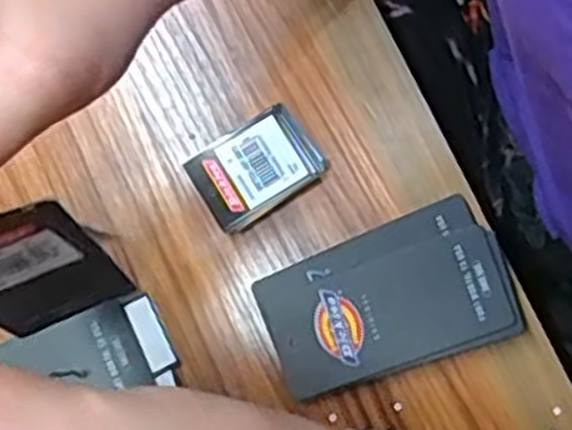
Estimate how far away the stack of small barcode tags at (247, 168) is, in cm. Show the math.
Endpoints: (204, 202), (307, 133)
Actual size ≈ 6.0 cm
Size in the image = sqrt((307 - 204)^2 + (202 - 133)^2) = 124 px
Focal length ≈ 860 px
Depth = focal length * actual size / size in the image = 860 * 6.0 / 124 = 41.6 cm
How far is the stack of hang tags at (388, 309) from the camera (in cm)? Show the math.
Endpoints: (273, 344), (504, 257)
Actual size ≈ 11.6 cm
Size in the image = sqrt((504 - 273)^2 + (344 - 257)^2) = 247 px
Depth = focal length * actual size / size in the image = 860 * 11.6 / 247 = 40.4 cm
